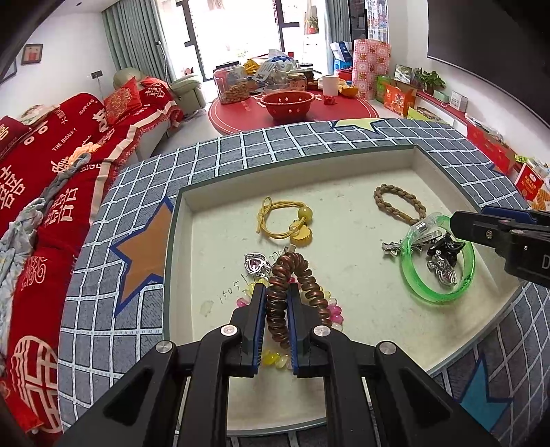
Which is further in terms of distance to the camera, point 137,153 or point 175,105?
point 175,105

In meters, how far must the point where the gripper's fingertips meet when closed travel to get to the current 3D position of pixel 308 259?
0.049

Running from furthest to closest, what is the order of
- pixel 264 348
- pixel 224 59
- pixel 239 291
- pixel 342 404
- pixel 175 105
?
pixel 224 59 > pixel 175 105 > pixel 239 291 > pixel 264 348 > pixel 342 404

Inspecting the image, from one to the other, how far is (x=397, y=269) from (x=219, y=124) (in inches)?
30.08

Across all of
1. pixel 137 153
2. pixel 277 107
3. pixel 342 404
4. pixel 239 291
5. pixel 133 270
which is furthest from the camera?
pixel 137 153

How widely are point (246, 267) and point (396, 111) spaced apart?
2.333 meters

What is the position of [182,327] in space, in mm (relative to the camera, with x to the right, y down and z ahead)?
(-69, 66, 132)

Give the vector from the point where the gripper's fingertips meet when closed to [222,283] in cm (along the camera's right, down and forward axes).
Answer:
(-4.4, 0.4, 3.5)

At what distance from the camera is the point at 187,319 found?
0.143 m

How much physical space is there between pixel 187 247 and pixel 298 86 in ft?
3.253

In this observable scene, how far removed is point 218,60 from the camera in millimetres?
3108

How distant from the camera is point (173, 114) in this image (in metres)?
1.671

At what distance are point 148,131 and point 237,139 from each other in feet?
4.479

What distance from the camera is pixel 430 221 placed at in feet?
0.487

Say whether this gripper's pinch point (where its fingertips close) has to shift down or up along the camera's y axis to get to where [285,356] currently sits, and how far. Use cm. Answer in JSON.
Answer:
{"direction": "down", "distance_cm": 4.3}

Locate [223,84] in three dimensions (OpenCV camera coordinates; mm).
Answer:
(-303, -851, 952)

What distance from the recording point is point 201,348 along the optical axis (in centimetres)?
6.5

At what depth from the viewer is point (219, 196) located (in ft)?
0.700

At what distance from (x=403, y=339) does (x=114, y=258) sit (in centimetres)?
30.1

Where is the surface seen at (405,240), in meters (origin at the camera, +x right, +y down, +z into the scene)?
(0.102, 0.004, 0.149)

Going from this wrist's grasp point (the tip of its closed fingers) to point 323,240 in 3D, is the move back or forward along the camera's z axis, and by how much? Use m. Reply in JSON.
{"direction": "forward", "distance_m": 0.048}

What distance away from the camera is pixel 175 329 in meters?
0.123

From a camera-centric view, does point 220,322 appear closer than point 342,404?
No

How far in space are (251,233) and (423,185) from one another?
0.705 ft

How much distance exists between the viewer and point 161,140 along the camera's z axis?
1.715 m

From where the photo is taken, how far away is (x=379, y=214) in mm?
190

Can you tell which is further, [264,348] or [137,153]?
[137,153]
